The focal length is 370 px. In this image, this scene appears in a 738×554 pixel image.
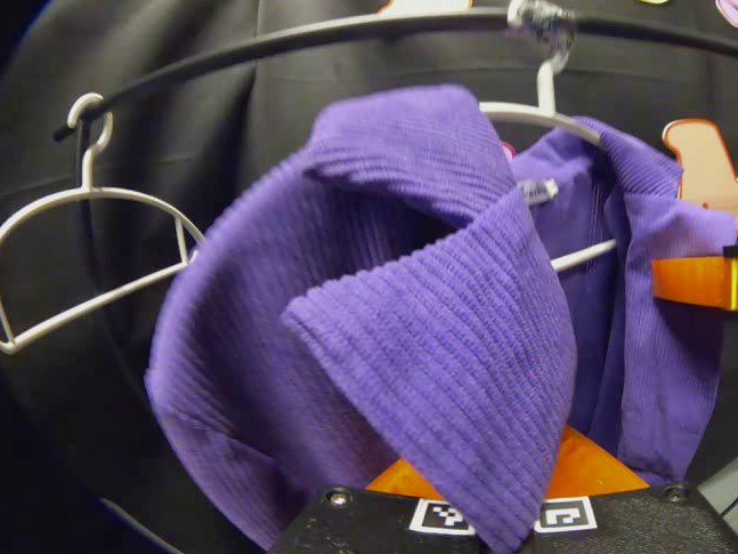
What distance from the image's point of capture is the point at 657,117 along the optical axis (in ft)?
1.26

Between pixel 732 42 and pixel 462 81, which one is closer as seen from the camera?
pixel 732 42

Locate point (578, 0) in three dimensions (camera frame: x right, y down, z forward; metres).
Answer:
(0.297, -0.530, 0.366)

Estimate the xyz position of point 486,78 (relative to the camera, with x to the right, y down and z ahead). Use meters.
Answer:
(0.157, -0.346, 0.462)

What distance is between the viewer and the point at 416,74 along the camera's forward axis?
0.49m

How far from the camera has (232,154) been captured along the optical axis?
21.91 inches

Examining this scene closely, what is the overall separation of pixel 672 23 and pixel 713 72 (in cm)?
13.3

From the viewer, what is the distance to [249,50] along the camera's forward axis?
180 millimetres

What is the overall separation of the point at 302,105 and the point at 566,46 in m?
0.49

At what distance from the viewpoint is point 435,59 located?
0.48 m

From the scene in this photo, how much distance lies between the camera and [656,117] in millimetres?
385

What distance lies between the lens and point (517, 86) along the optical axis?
1.481 ft

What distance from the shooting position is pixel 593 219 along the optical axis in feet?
0.64

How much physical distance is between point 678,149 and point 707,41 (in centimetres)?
35.1

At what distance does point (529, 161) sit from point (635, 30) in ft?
0.42

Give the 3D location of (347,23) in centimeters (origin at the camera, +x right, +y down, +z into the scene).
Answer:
(-2.9, -16.0, 16.6)

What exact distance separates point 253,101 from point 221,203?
0.20 m

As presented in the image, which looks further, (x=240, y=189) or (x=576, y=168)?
(x=240, y=189)

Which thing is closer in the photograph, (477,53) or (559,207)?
(559,207)

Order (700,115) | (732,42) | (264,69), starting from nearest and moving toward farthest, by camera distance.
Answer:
(732,42)
(700,115)
(264,69)

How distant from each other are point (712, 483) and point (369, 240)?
1466 millimetres

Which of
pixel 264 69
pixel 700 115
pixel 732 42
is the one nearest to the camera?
pixel 732 42

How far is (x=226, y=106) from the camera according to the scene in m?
0.51
